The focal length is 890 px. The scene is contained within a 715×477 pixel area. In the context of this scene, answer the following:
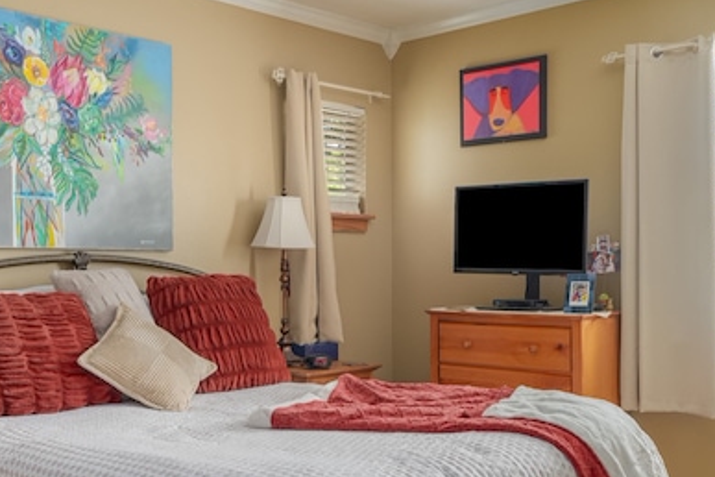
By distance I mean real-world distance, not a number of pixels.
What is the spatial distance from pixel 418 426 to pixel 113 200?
6.71 feet

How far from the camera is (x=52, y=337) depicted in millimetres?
3081

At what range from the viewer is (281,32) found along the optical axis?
4.79m

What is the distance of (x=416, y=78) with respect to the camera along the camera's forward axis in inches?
208

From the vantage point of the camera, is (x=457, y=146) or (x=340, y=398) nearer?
(x=340, y=398)

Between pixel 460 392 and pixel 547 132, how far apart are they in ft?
6.65

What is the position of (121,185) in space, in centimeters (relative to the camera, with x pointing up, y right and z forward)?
(24, -107, 398)

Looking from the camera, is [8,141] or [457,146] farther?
[457,146]

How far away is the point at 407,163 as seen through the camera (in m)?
5.33

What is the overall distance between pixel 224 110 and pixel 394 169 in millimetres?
1310

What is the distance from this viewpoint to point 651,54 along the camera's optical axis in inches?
165

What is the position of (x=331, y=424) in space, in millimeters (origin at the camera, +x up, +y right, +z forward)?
(-543, -76, 2572)

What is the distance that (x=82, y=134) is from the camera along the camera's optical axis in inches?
151

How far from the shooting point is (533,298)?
14.2ft

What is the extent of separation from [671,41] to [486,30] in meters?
1.07

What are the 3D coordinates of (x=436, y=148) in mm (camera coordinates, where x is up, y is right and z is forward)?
(517, 458, 5179)

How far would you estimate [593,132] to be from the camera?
4.50 m

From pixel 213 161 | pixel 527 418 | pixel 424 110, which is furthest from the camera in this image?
pixel 424 110

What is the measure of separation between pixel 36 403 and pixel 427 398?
131 cm

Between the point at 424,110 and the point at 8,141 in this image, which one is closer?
the point at 8,141

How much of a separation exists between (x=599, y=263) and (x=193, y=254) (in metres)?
1.97

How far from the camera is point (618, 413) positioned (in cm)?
281

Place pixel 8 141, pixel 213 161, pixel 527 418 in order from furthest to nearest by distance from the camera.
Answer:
1. pixel 213 161
2. pixel 8 141
3. pixel 527 418
